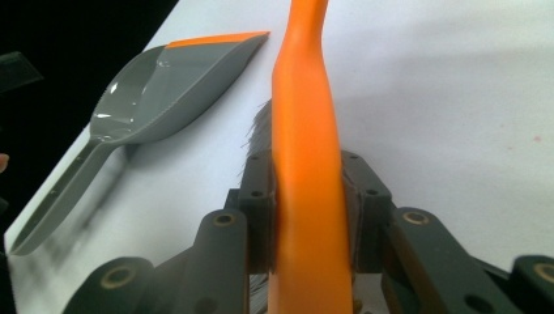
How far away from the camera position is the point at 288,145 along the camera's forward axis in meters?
0.09

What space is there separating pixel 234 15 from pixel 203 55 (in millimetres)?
62

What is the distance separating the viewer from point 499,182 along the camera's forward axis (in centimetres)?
10.2

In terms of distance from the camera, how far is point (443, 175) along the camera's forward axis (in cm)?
11.3

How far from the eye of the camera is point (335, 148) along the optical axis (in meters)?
0.09

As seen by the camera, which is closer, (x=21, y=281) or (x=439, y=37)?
(x=439, y=37)

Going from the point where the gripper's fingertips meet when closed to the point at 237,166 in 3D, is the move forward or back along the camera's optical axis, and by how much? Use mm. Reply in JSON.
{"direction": "forward", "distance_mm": 71}

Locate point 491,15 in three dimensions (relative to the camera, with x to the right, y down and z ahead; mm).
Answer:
(104, -68, 136)

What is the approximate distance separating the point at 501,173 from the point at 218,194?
143 mm

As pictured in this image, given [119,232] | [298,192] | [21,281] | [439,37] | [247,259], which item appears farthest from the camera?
[21,281]

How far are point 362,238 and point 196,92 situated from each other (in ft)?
0.57

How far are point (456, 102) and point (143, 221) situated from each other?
0.694ft

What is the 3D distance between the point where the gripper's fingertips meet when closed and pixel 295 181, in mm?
29

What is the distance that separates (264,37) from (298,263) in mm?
208

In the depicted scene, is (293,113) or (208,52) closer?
(293,113)

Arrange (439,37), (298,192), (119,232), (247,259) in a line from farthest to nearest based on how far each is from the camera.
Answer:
1. (119,232)
2. (439,37)
3. (298,192)
4. (247,259)

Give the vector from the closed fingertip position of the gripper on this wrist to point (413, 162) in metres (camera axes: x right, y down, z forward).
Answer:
(0.050, -0.004, 0.010)

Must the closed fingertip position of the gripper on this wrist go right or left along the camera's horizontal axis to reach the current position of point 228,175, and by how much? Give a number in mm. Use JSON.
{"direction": "left", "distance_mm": 40}

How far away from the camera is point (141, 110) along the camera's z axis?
1.005 ft

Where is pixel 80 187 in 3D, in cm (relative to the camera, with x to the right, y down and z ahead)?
(-16.2, 2.6, 23.3)

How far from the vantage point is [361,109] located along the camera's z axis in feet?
0.50

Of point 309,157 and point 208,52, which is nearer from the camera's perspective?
point 309,157

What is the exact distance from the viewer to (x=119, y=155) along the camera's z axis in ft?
0.94

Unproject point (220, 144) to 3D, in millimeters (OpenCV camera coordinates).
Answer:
(-41, -8, 205)

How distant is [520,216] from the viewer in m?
0.09

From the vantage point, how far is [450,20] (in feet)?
0.48

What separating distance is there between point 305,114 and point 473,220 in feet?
0.24
